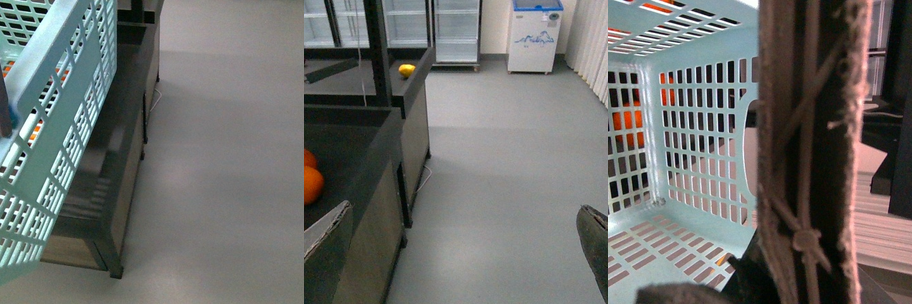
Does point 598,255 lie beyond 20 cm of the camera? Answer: No
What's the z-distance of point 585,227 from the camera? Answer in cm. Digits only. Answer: 9.8
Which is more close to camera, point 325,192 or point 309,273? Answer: point 309,273
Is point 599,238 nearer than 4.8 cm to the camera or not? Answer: No
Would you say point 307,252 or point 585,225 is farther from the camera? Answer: point 585,225
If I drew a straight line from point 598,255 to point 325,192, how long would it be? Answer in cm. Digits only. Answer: 71.7
